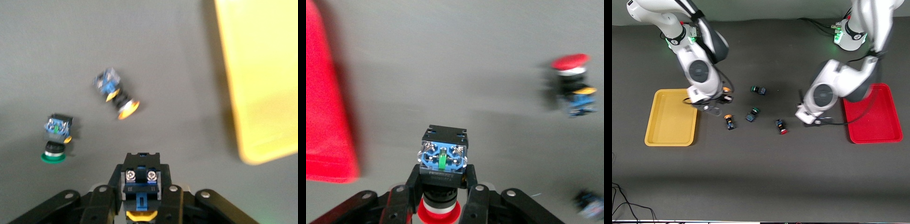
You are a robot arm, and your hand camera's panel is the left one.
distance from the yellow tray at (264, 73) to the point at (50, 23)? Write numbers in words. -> thirty-six centimetres
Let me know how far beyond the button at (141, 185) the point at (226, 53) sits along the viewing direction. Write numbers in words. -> sixteen centimetres
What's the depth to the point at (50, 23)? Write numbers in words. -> twenty-eight centimetres
